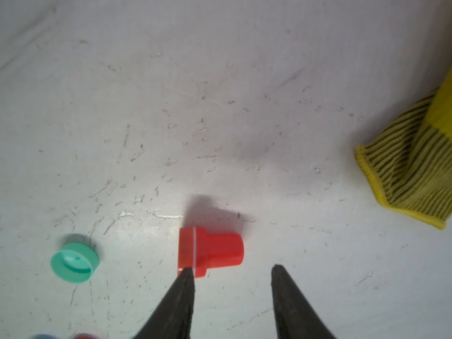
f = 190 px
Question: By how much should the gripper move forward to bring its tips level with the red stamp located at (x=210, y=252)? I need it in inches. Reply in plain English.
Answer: The axial distance from the jaws to the red stamp located at (x=210, y=252) is 0.7 in.

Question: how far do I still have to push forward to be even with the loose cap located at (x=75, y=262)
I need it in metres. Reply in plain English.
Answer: To be level with the loose cap located at (x=75, y=262), the gripper must still advance 0.028 m.

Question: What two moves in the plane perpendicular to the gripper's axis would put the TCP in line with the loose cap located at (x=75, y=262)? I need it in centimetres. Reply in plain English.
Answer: The alignment correction needed for the loose cap located at (x=75, y=262) in gripper coordinates is 10.9 cm left and 2.6 cm down.

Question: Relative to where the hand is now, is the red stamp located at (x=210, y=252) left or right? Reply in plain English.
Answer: To bring the tool in line with the red stamp located at (x=210, y=252), nudge it left.

